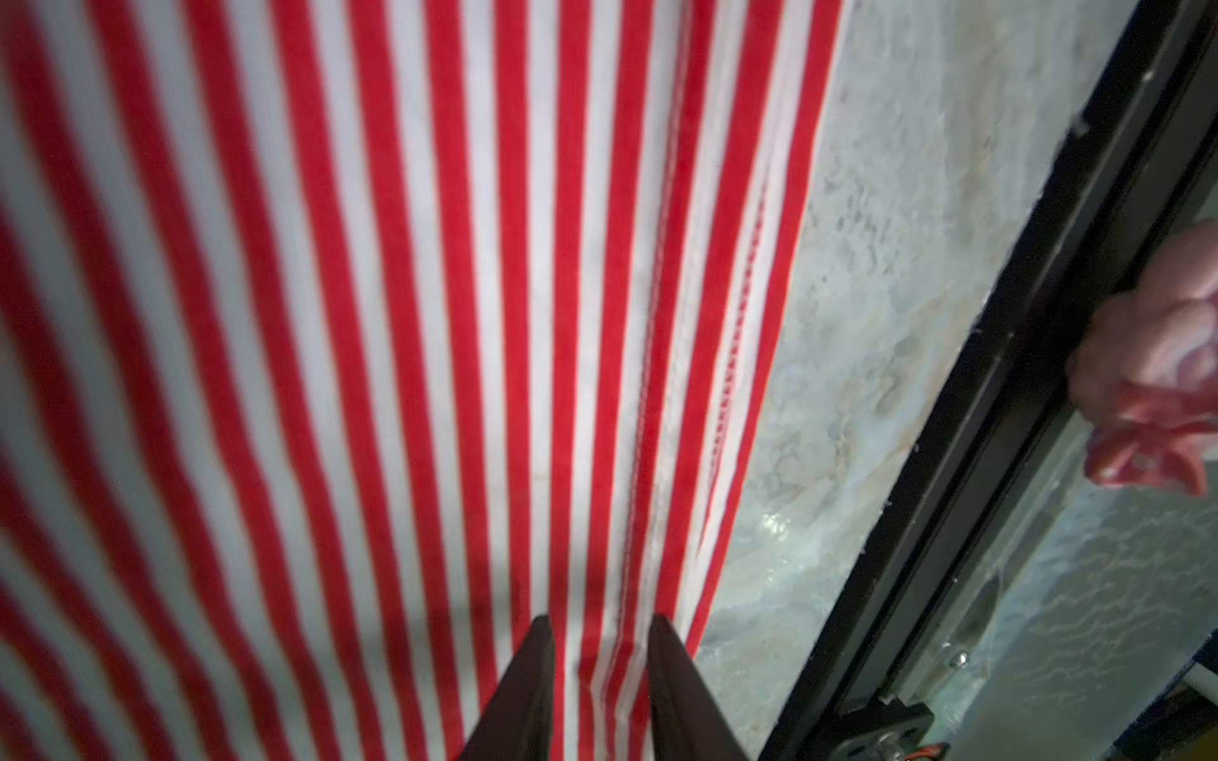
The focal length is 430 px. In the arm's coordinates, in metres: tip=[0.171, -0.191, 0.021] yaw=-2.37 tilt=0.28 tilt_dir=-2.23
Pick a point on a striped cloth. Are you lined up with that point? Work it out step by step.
Striped cloth: pixel (399, 247)
Where the gripper would land: (580, 573)
Offset right in the image ≈ -0.029 m
Offset up in the image ≈ 0.075 m
Image right, in the arm's axes = (cos(yaw), sin(yaw)) = (cos(-2.37), sin(-2.37)) = (-0.717, -0.697)
Image up, in the arm's axes = (-sin(yaw), cos(yaw)) = (0.697, -0.717)
Move = offset right · image right + offset up · image up = -0.029 · (-0.717, -0.697) + 0.075 · (0.697, -0.717) = (0.073, -0.034) m
Goal = tip + move = (0.171, -0.191) + (0.073, -0.034) = (0.244, -0.225) m
Length of the move = √(0.073² + (-0.034)²) = 0.081 m
Lined up (within 0.02 m)? 0.081 ≥ 0.02, so no
